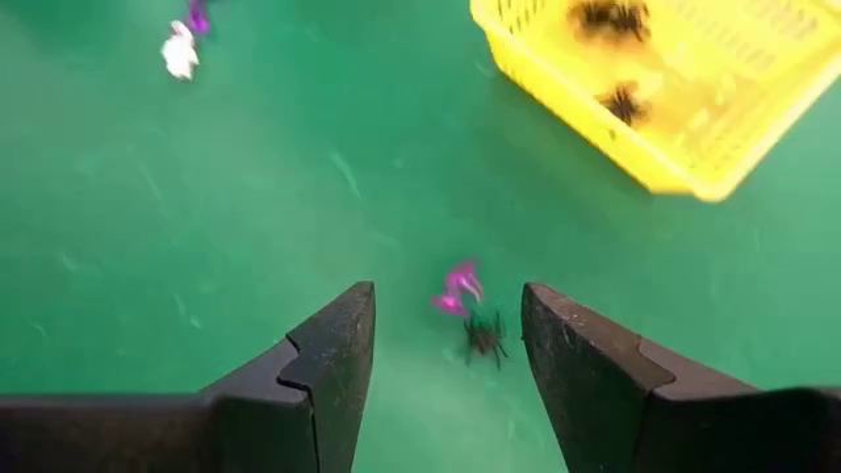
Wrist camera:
- Is the black spider at (485,337) farther from the gripper's fingertips than 20 centimetres, taking the shortest straight path?
- No
- Moving 30 centimetres along the pointing direction, do the gripper's fingertips overshoot the purple trinket at (459,285)?
- Yes
